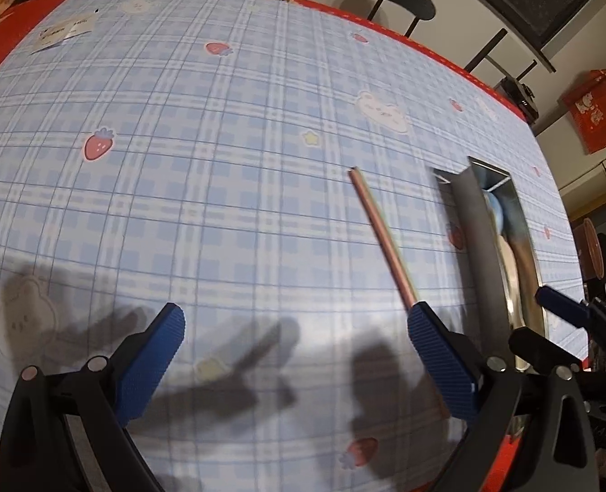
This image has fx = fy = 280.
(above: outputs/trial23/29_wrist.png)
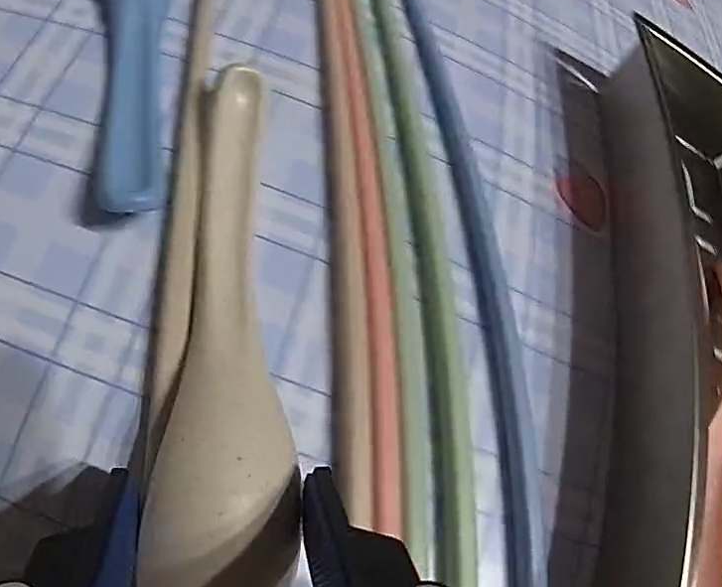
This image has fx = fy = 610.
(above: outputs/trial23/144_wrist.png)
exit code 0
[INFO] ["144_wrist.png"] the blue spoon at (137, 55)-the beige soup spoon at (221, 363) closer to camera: the beige soup spoon
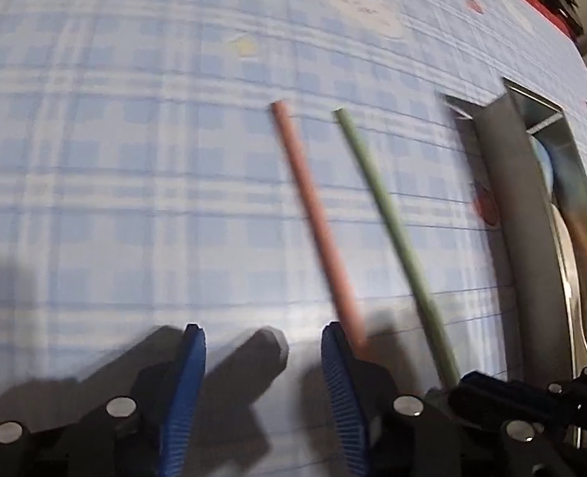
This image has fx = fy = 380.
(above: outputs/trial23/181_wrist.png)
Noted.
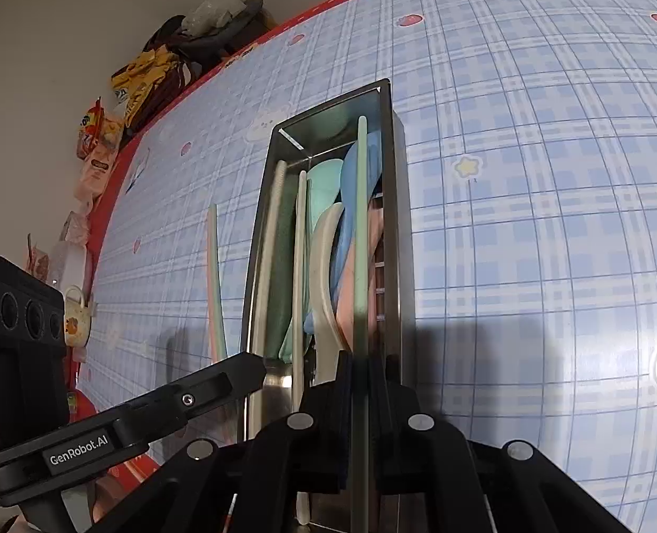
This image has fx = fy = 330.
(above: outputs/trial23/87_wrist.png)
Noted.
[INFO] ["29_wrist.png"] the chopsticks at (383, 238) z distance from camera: 211 millimetres
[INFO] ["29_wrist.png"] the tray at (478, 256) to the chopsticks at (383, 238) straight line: 110 millimetres
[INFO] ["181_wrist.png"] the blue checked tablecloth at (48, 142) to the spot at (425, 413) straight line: 153 millimetres
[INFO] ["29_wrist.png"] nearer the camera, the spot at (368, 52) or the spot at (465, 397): the spot at (465, 397)
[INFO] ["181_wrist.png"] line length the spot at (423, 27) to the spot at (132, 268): 263 millimetres
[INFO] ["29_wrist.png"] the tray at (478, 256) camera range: 231 millimetres
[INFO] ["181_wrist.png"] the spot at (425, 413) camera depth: 75 millimetres
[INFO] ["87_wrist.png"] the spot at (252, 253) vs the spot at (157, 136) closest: the spot at (252, 253)
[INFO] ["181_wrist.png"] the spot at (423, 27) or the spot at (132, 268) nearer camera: the spot at (132, 268)
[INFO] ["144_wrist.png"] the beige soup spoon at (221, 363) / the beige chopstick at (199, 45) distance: 105 millimetres
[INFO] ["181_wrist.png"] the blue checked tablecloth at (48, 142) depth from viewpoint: 123 millimetres
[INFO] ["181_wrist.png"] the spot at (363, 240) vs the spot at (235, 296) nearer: the spot at (235, 296)
